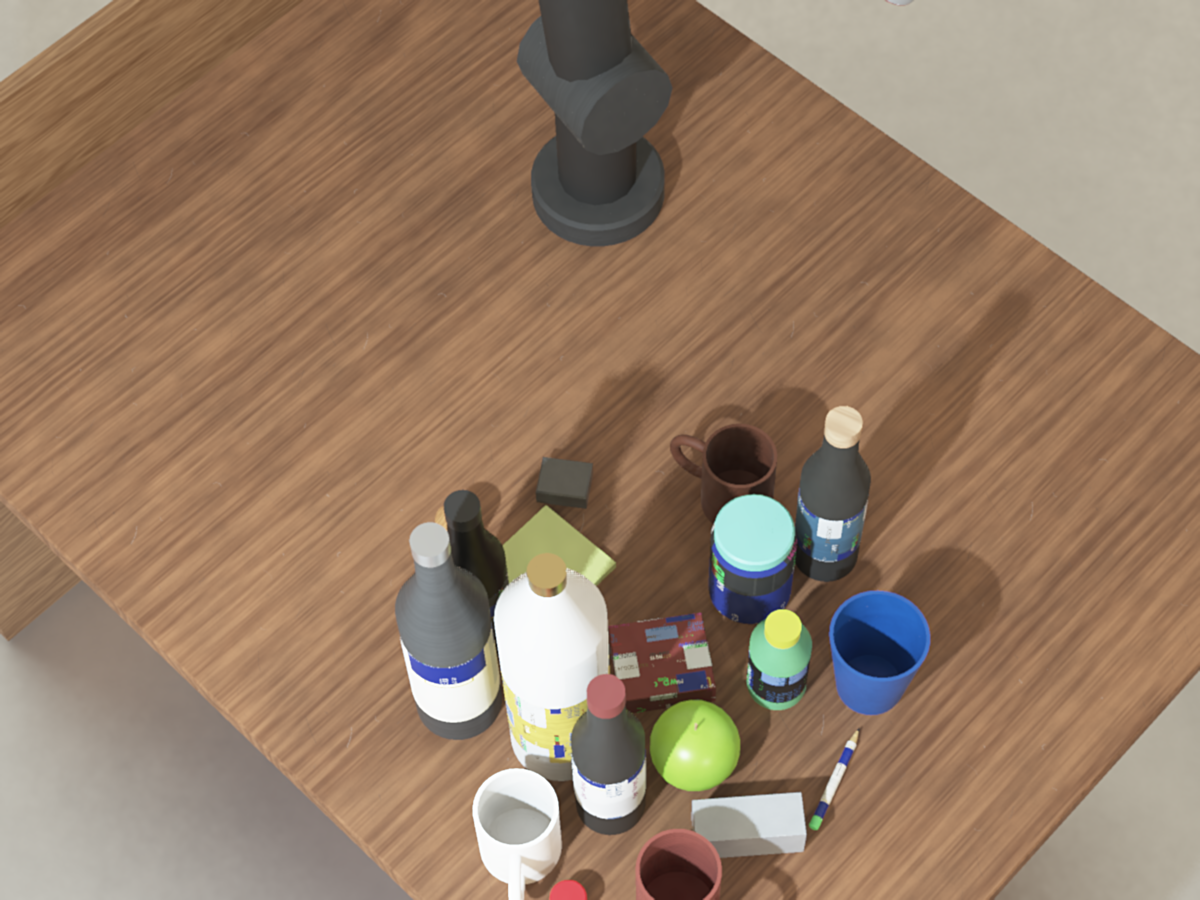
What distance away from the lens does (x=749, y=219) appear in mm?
2199

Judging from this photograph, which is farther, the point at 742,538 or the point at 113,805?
the point at 113,805

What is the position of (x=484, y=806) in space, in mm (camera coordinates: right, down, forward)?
(-96, 297, 1836)

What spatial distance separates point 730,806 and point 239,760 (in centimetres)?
95.0

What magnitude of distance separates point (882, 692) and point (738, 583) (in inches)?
6.07

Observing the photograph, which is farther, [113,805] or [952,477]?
[113,805]

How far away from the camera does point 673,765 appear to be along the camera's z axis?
1.85 meters

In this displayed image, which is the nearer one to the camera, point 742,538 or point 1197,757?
point 742,538

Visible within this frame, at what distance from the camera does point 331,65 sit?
7.580 feet

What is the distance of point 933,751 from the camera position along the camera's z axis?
1.91m

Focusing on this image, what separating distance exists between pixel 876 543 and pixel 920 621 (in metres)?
0.16

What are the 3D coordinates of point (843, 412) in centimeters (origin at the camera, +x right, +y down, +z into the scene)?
(20.0, -3.1, 181.4)

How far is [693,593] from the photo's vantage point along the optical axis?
199.1cm

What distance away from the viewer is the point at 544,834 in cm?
178.9

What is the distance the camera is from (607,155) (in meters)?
2.10

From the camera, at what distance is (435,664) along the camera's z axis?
5.873ft

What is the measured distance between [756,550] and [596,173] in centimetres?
45.0

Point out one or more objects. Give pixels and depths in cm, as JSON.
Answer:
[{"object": "bottle", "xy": [779, 661], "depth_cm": 185.8}]
